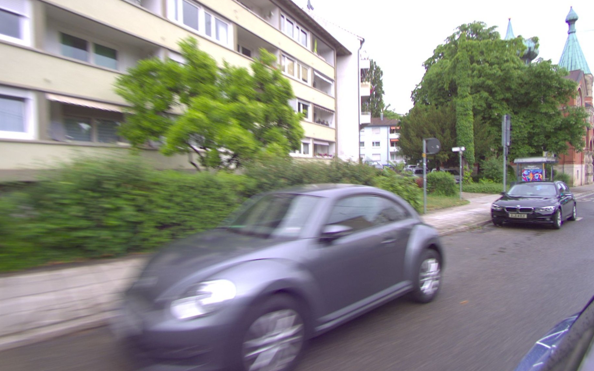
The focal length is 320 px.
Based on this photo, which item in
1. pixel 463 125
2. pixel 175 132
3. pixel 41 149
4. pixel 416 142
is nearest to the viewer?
pixel 175 132

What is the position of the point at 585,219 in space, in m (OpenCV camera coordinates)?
(10.18, 1.15, 11.80)

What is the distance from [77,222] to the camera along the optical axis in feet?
17.4

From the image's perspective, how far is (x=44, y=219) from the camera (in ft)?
17.2

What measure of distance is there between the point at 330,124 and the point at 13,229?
27.3 meters

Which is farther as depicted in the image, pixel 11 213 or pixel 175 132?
pixel 175 132

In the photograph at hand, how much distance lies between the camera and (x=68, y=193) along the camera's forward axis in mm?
5234

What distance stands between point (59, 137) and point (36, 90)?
4.90 ft

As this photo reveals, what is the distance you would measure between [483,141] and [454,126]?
2.63 m

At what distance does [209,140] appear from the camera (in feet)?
33.2

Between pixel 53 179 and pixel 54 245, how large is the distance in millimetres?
1107

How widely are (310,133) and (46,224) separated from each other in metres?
21.9

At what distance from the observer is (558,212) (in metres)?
9.73

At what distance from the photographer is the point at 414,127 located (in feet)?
105

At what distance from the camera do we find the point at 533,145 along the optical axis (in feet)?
97.4

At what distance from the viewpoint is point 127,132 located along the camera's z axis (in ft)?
34.6

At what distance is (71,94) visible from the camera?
10692mm

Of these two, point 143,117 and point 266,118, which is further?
point 266,118

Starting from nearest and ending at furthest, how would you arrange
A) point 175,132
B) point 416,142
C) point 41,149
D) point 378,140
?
1. point 175,132
2. point 41,149
3. point 416,142
4. point 378,140

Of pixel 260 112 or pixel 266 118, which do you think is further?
pixel 266 118

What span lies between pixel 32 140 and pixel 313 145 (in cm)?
1931

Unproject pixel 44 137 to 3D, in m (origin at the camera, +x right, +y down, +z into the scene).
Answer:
(-8.06, -1.47, 10.08)

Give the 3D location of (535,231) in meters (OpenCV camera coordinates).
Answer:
(6.77, 1.27, 9.46)
